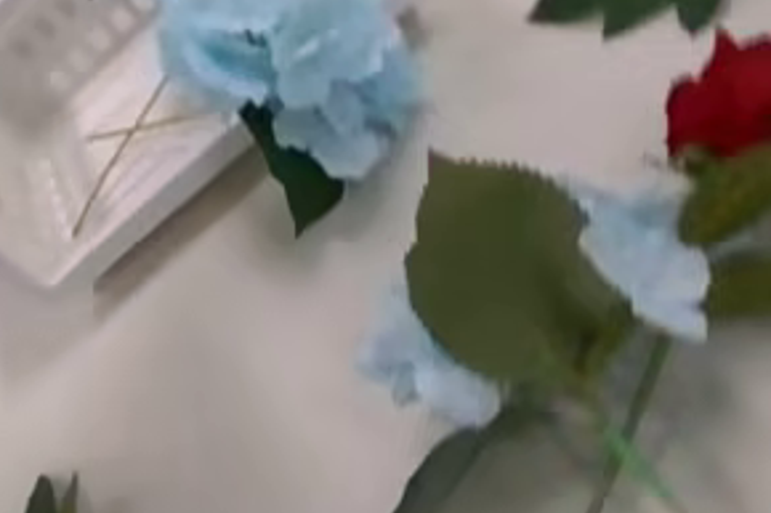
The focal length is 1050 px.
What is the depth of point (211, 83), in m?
0.608
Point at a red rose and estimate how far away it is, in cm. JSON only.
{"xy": [751, 94], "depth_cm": 43.7}
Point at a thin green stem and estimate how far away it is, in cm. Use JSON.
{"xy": [658, 354], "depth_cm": 46.8}
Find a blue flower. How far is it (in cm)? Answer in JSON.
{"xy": [400, 354], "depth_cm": 45.3}
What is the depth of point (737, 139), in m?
0.437
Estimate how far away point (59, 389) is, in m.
0.731
